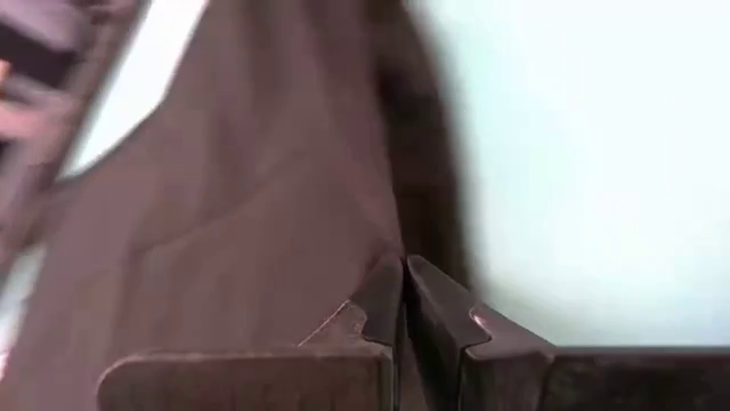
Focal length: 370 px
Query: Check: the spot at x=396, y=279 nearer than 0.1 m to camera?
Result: Yep.
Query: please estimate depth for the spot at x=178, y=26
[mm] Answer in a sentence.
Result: The z-distance from the camera to the spot at x=178, y=26 is 340 mm.
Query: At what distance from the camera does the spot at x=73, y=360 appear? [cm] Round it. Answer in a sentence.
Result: Relative to the camera, the spot at x=73, y=360 sits at a depth of 26 cm.
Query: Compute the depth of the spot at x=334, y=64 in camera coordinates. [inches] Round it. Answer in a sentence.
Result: The spot at x=334, y=64 has a depth from the camera of 7 in.
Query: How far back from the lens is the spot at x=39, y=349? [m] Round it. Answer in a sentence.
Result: The spot at x=39, y=349 is at a depth of 0.29 m.
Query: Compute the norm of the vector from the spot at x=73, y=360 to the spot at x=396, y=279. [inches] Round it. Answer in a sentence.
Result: Going straight from the spot at x=73, y=360 to the spot at x=396, y=279 covers 11 in.
